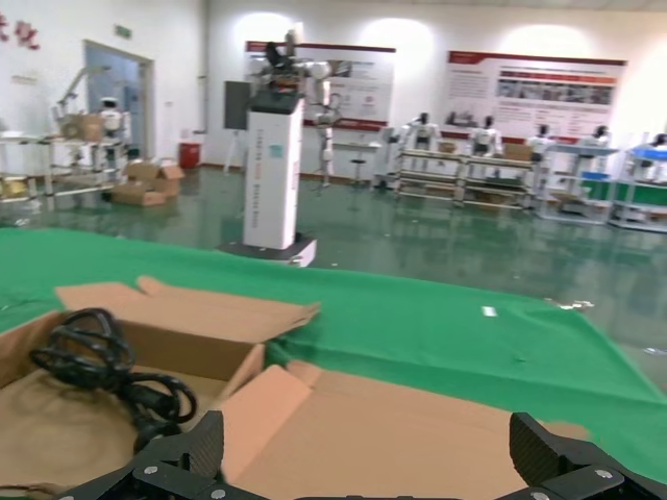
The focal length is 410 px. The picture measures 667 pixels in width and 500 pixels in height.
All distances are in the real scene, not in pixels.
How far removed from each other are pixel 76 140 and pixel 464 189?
196.81 inches

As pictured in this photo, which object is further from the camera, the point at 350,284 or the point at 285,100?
the point at 285,100

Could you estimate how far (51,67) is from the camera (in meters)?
4.720

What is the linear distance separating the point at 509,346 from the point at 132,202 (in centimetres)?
491.5

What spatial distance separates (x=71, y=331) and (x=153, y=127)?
21.962 feet

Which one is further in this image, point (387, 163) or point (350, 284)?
point (387, 163)

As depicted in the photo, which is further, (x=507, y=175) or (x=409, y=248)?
(x=507, y=175)

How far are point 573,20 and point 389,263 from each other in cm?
509.7

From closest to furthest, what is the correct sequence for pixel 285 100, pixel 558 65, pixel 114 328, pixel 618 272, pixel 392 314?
pixel 114 328, pixel 392 314, pixel 285 100, pixel 618 272, pixel 558 65

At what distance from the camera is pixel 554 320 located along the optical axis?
65.2cm

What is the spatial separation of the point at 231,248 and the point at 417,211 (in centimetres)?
338.5

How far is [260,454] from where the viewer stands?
318 millimetres

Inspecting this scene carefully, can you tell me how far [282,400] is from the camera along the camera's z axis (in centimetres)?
38.4

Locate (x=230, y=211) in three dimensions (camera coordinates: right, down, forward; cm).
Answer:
(-121.0, -46.6, 471.3)

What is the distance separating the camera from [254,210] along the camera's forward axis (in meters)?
2.562

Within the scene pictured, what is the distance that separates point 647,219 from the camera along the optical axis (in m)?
5.538

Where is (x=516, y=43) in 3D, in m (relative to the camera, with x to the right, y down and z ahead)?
(2.682, -3.108, 6.003)

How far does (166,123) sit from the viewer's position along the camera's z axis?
254.85 inches

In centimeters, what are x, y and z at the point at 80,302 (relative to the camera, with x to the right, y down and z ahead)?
(-31.1, 6.1, 49.3)

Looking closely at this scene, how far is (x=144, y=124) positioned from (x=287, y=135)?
186.36 inches

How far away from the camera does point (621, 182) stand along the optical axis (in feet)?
17.481

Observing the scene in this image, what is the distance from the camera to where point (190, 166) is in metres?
7.040

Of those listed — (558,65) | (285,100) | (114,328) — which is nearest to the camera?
(114,328)
